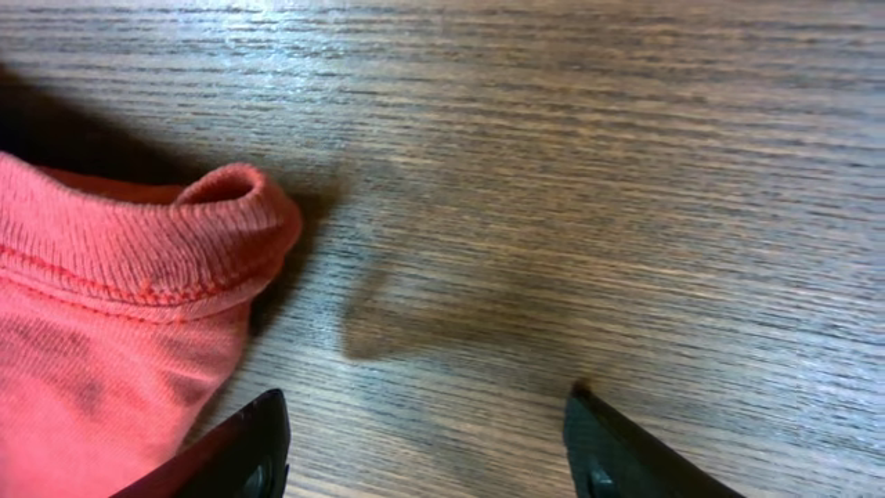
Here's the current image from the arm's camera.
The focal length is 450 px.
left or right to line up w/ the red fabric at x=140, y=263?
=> left
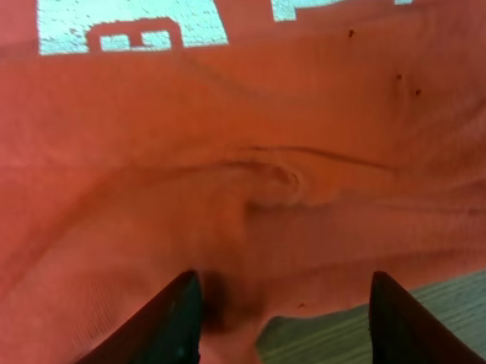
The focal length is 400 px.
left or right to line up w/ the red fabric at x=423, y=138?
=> right
